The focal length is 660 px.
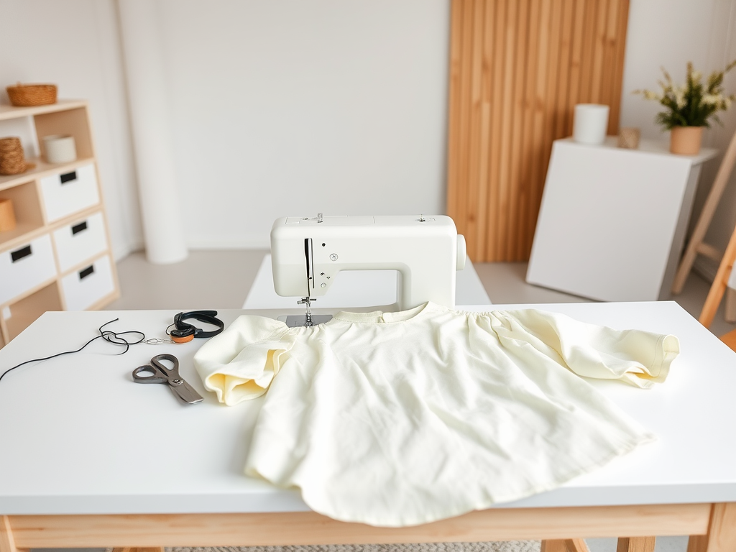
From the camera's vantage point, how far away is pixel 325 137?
15.3 ft

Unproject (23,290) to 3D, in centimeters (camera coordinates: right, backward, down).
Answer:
(-171, -328, 7)

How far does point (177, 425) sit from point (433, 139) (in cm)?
365

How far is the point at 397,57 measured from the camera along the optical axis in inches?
175

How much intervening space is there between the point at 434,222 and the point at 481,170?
9.62 ft

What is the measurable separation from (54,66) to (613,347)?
3.80 metres

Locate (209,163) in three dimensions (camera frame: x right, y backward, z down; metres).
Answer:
(-1.15, -4.78, -0.81)

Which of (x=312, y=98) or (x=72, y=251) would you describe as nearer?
(x=72, y=251)

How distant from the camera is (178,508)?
110 centimetres

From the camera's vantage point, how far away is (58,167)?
11.6 ft

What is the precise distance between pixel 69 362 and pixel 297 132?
11.0 ft

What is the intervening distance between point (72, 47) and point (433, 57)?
2.32m

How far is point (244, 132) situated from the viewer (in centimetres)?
469

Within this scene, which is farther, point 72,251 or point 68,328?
point 72,251

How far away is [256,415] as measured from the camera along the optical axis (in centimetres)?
131

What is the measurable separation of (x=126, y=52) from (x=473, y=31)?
227 centimetres

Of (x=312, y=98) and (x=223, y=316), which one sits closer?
(x=223, y=316)

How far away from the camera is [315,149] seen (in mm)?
4707

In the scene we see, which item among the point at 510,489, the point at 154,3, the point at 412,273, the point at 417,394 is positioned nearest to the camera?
the point at 510,489

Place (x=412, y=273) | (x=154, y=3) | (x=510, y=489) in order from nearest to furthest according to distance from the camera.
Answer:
(x=510, y=489) < (x=412, y=273) < (x=154, y=3)

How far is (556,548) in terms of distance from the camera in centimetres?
194

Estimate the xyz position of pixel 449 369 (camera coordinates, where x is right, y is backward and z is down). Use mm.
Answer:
(176, -1427, 203)

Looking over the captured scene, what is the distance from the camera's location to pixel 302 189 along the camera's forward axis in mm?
4797
